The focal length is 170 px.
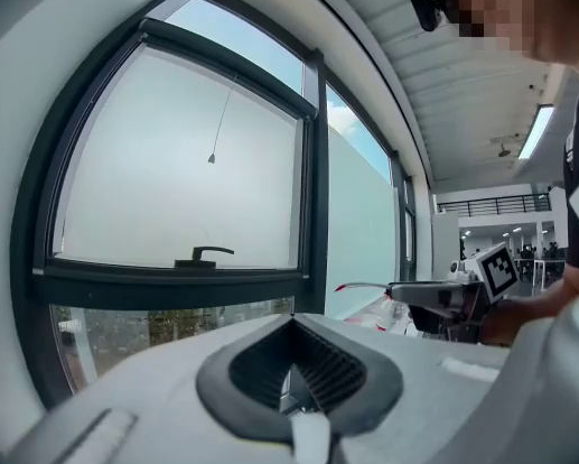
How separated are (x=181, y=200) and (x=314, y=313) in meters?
0.64

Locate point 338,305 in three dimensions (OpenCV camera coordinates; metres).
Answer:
(0.293, 0.438, 0.942)

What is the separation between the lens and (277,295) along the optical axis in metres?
0.59

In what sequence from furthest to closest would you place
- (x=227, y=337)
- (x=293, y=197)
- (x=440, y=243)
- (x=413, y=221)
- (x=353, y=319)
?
(x=413, y=221) > (x=440, y=243) > (x=353, y=319) > (x=293, y=197) > (x=227, y=337)

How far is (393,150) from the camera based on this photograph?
6.545 feet

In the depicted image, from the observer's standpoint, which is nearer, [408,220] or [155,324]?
[155,324]

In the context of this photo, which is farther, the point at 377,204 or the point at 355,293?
the point at 377,204

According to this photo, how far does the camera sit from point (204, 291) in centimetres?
42.5

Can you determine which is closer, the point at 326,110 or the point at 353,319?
the point at 326,110

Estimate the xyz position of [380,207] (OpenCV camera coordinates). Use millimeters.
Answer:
(888, -234, 1530)

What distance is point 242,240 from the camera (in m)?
0.58

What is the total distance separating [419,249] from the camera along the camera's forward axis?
7.936 ft

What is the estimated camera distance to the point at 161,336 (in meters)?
0.41

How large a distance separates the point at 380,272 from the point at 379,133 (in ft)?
5.16

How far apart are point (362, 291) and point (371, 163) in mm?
1208

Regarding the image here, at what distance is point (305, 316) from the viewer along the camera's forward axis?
0.10 m

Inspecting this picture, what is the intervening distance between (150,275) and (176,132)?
43.8 cm

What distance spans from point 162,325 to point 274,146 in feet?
2.65

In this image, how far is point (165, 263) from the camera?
405mm

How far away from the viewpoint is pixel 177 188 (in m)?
0.45

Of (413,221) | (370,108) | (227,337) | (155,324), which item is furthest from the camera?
(413,221)

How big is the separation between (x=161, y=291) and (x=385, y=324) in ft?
4.82

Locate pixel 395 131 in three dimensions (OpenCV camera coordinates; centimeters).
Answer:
(126.6, -119.0, 163.4)
